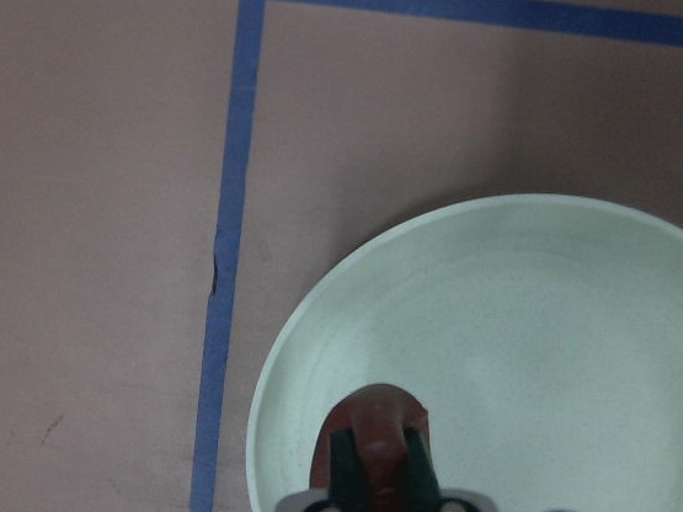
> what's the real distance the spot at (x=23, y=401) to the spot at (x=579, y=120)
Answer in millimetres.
252 mm
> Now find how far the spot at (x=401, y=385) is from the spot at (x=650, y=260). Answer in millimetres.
Around 100 mm.
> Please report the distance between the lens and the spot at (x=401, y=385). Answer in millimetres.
Maybe 223 mm.
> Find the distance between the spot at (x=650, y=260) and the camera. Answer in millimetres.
Approximately 198 mm.
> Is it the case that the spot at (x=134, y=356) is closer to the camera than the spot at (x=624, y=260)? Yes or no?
no
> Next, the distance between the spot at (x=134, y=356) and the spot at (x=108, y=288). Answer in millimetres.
Around 30 mm.
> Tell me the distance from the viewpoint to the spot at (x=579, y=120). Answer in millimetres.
Roughly 207 mm from the viewpoint.
